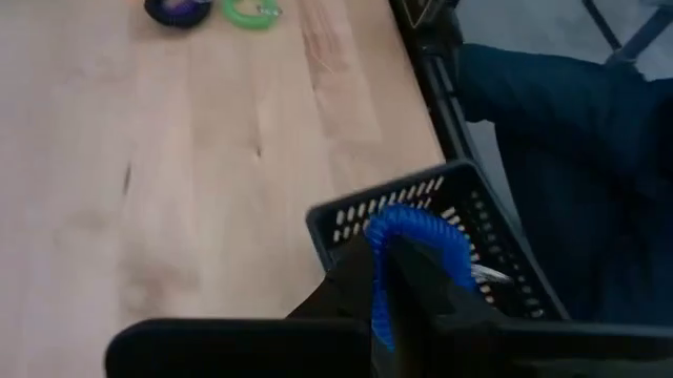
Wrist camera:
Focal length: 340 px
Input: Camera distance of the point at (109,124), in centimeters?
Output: Estimated at 25.4 centimeters.
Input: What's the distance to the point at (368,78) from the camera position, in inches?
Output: About 13.3 inches.
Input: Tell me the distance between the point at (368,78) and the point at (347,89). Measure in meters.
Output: My estimate is 0.029 meters.
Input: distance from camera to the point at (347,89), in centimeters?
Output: About 32.6 centimeters from the camera.
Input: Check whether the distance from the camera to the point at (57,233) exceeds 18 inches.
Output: no
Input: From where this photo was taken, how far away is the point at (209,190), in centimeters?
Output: Roughly 25.5 centimeters.
